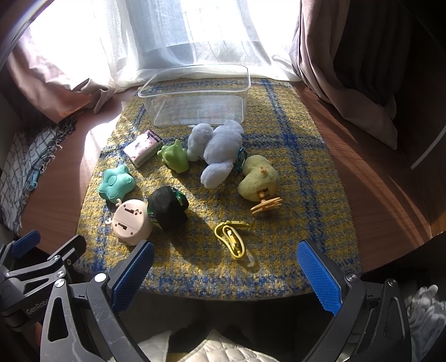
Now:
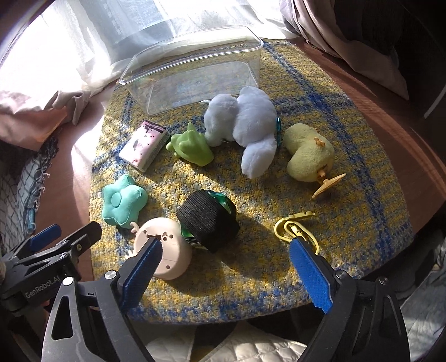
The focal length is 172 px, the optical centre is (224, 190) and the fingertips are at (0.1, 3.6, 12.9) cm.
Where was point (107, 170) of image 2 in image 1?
[111, 158]
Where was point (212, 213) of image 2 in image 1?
[168, 200]
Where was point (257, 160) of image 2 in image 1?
[212, 174]
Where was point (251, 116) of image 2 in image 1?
[218, 143]
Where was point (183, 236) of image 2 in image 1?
[147, 213]
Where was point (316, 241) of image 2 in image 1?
[244, 247]
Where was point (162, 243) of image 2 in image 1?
[133, 217]
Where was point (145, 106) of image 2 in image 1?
[153, 117]
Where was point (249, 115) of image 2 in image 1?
[217, 142]
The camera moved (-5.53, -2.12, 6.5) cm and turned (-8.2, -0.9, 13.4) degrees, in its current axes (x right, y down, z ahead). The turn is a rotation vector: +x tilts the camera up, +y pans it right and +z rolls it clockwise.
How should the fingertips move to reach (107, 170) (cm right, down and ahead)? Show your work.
In image 1: (111, 158)
Lens distortion: too large to triangulate
Estimated depth ≈ 24.6 cm
Right of the camera ≈ -20.3 cm
Down from the camera ≈ -3.5 cm
From the fingertips = (right, down, depth) - fingertips = (-20.3, -3.5, 24.6) - (0.1, 3.6, 12.9) = (-20.4, -7.1, 11.7) cm
If I closed now, would that point be between the fingertips? no
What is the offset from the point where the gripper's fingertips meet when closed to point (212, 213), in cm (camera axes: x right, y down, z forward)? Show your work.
In image 1: (168, 200)
Lens distortion: small
Without the rotation = (168, 200) rotated by (8.2, 0.9, -13.4) degrees = (172, 188)
Shift in x = 172 - 212 = -40 px
Pixels from centre = 172 - 224 = -52 px
Depth = (focal length × move right - pixels from centre × move ahead) / shift = (172 × (-5.53) - (-52) × 6.5) / (-40) = (-951.16 - (-338)) / (-40) = -613.16 / (-40) = 15.3 cm
Right of the camera = (x - centre x) × depth / focal length = (212 - 224) × 15.3 / 172 = -1.1 cm
Down from the camera = (y - centre y) × depth / focal length = (213 - 190) × 15.3 / 172 = 2.0 cm
From the fingertips = (right, down, depth) - fingertips = (-1.1, 2.0, 15.3) - (0.1, 3.6, 12.9) = (-1.2, -1.6, 2.4) cm
If I closed now, would that point be between the fingertips? no
